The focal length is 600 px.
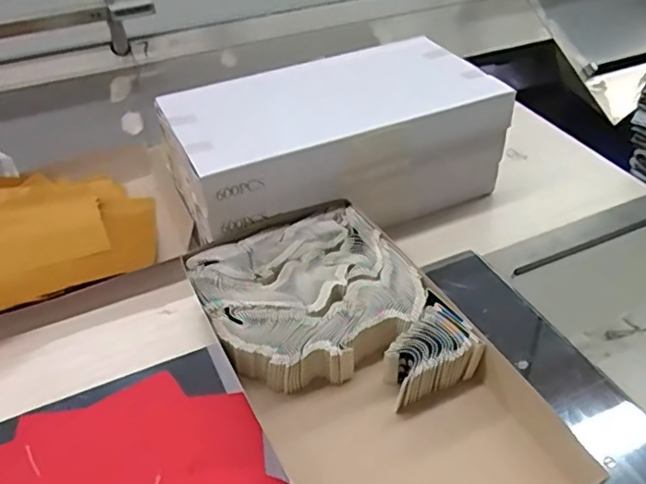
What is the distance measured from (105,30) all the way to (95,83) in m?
0.097

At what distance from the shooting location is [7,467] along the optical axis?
38.9 cm

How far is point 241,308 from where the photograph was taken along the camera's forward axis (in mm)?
452

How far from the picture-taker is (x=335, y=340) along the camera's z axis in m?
0.423

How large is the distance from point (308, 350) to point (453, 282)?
157 mm

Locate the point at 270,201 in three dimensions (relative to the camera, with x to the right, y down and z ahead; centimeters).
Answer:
(-4.5, -3.5, 51.4)

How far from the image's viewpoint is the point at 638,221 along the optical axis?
1.942 ft

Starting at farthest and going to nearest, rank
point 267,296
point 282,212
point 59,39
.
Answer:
point 59,39, point 282,212, point 267,296

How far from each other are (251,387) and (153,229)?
0.786ft

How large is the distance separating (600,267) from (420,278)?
0.602 ft

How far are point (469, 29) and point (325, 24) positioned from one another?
28.8 cm

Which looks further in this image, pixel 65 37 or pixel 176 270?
pixel 65 37

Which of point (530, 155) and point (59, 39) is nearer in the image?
point (530, 155)

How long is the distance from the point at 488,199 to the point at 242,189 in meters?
0.285

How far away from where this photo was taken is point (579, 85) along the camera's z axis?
117.7cm

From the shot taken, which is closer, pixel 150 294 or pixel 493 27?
pixel 150 294

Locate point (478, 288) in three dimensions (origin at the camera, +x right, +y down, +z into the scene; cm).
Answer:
(13.2, 4.0, 50.6)

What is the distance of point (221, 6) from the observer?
1.511 metres

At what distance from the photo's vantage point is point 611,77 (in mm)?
1181

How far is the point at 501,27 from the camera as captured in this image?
1206 mm

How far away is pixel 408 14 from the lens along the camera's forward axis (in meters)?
1.169

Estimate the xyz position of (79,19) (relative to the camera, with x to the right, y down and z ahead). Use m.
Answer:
(-0.412, -0.375, 1.008)

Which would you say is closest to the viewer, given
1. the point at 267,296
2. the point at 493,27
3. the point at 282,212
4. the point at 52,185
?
the point at 267,296
